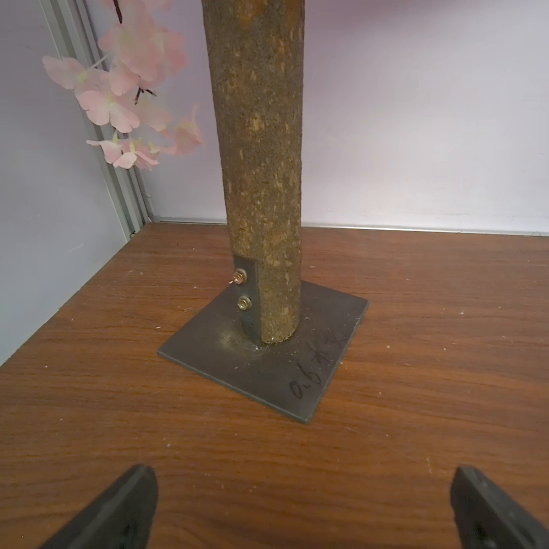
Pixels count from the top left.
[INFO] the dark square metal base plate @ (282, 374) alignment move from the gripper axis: 1 cm to the left / 7 cm down.
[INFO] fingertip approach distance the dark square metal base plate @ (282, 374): 12 cm.
